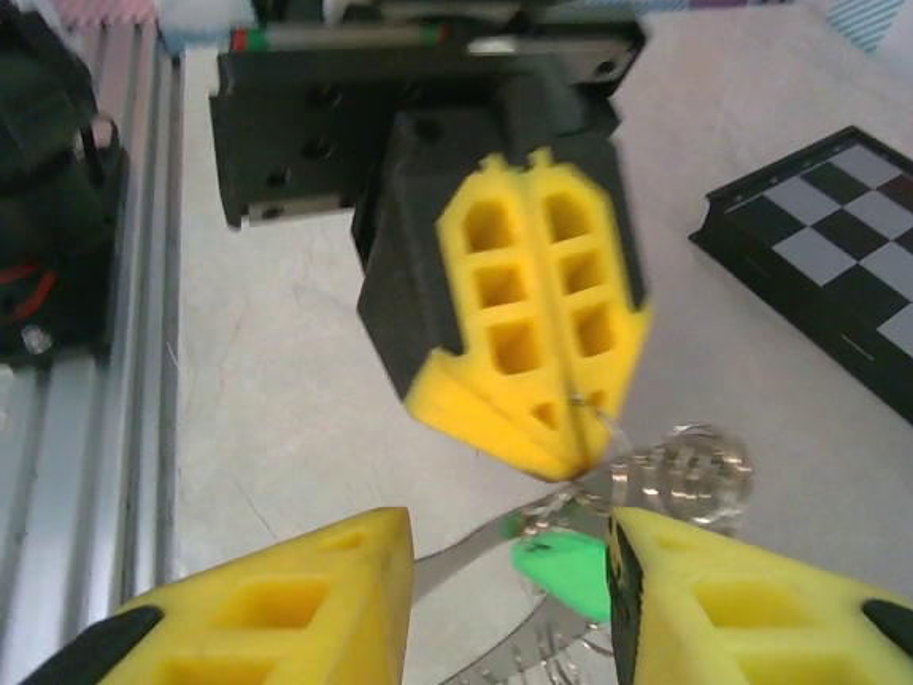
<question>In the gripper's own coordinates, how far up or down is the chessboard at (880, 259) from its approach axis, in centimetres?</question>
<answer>8.0 down</answer>
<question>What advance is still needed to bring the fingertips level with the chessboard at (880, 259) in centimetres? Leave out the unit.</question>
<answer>31.1</answer>
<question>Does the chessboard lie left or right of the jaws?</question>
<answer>right</answer>
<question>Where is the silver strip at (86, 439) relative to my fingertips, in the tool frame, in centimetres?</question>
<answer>22.3 to the left; 13.7 down; 19.5 forward</answer>
